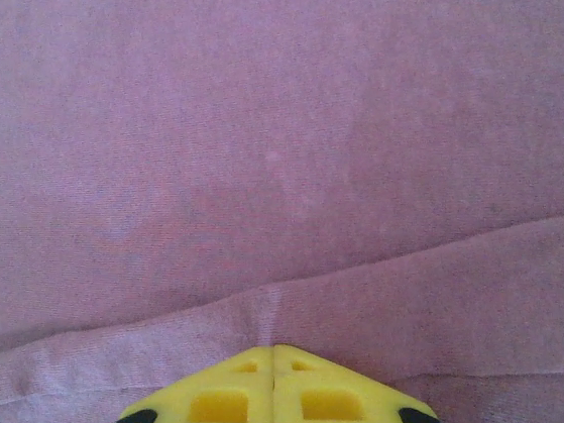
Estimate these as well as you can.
Need depth of pixel [414, 207] from the camera. ~88 millimeters
Let me know the depth of pixel [346, 341]. ~90 millimeters
Pixel [319, 24] from pixel [216, 71], distance? ~30 millimeters
Estimate depth: pixel [319, 24]. ~100 millimeters
Tell me how far it is between pixel [200, 354] and pixel [346, 341]. ~38 millimeters
Need depth of pixel [200, 354] from the camera. ~100 millimeters
